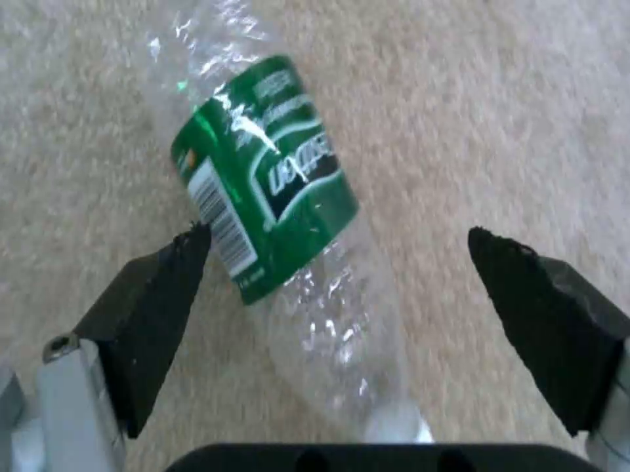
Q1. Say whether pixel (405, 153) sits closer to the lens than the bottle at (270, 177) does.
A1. nope

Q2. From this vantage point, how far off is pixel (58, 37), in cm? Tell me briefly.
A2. The estimated depth of pixel (58, 37) from the camera is 14.0 cm.

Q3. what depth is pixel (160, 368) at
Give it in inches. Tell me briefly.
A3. Seen from the camera, pixel (160, 368) lies at a depth of 3.4 in.

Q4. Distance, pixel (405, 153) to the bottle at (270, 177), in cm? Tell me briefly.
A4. A straight line from pixel (405, 153) to the bottle at (270, 177) would be 10.9 cm long.

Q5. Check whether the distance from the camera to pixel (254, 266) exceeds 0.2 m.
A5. nope

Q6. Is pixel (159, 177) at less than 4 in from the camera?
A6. nope

